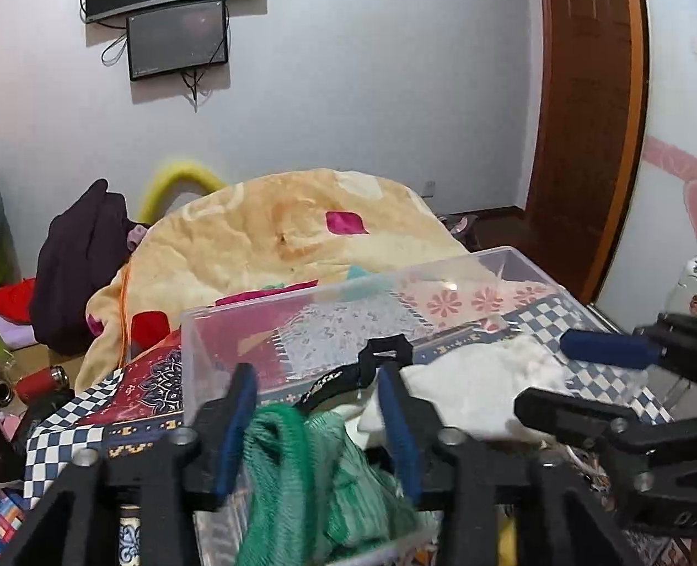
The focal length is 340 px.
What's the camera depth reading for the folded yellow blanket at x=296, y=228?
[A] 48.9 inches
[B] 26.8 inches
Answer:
[B] 26.8 inches
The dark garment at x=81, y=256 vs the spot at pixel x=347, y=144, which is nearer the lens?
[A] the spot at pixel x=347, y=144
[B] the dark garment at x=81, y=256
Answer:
[B] the dark garment at x=81, y=256
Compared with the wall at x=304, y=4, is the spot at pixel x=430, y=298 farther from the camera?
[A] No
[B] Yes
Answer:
[A] No
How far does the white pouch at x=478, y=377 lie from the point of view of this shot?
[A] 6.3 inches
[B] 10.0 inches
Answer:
[A] 6.3 inches
